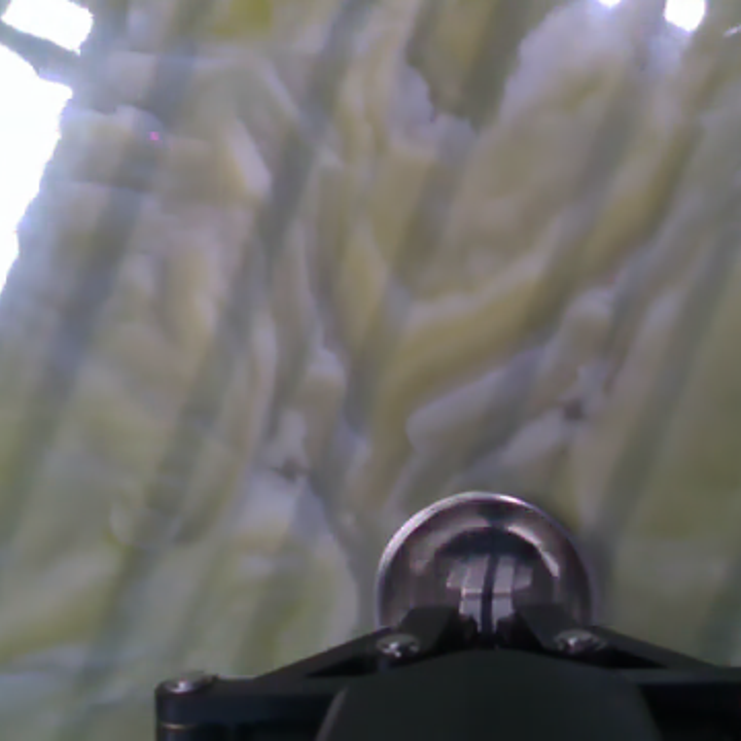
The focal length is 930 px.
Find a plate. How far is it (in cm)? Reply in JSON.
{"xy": [484, 560], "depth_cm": 25.3}
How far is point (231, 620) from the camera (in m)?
0.264
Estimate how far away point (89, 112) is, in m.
0.256
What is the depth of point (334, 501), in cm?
26.2
